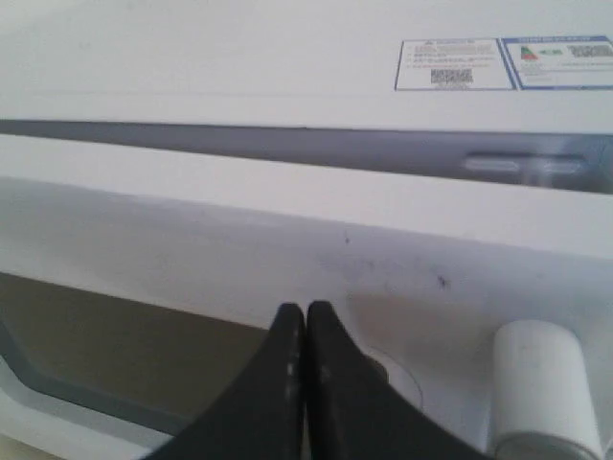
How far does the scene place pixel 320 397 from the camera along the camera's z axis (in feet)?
0.269

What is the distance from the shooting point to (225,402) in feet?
0.243

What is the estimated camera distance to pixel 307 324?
105 millimetres

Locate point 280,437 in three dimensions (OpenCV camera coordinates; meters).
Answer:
(-0.003, 0.031, 0.064)

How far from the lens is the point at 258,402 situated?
0.241 feet

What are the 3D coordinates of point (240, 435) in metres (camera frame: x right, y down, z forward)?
(-0.009, 0.030, 0.064)

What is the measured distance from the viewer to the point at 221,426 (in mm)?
67

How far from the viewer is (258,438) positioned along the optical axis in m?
0.063

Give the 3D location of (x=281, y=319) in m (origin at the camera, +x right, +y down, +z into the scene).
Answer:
(-0.005, 0.024, 0.104)

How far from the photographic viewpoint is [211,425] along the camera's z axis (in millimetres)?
67

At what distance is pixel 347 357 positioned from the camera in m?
0.088

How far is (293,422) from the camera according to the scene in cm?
7.2
